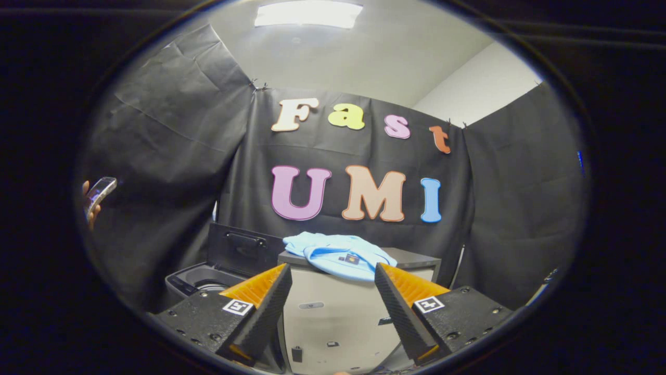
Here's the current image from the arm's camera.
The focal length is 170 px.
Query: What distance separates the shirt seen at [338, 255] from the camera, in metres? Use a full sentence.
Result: In this image, the depth of the shirt seen at [338, 255] is roughly 0.348 metres.
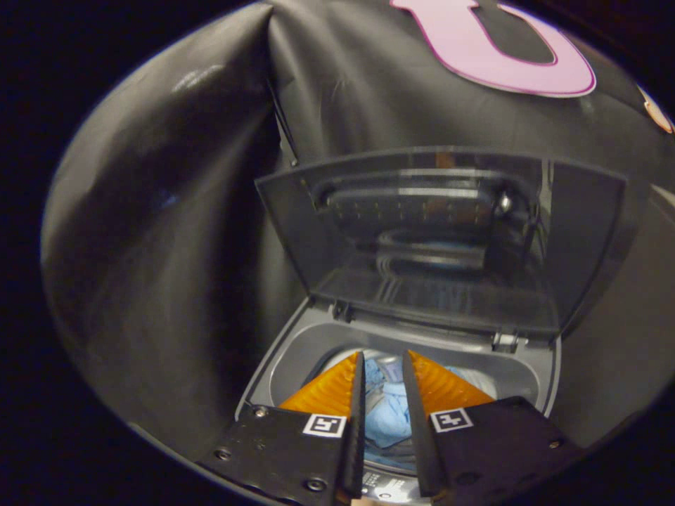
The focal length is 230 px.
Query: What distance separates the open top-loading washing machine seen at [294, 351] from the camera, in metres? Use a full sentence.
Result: In this image, the depth of the open top-loading washing machine seen at [294, 351] is roughly 0.289 metres.
